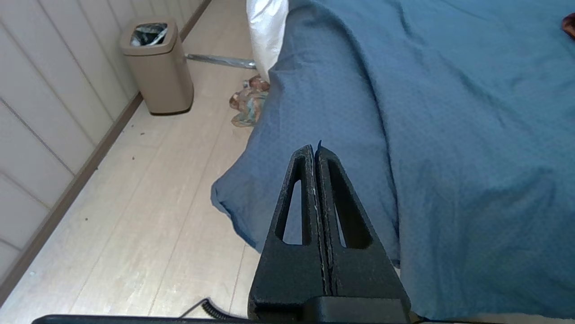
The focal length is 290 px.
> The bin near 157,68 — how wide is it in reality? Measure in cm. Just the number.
21.5
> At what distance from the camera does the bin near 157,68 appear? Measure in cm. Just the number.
109.7
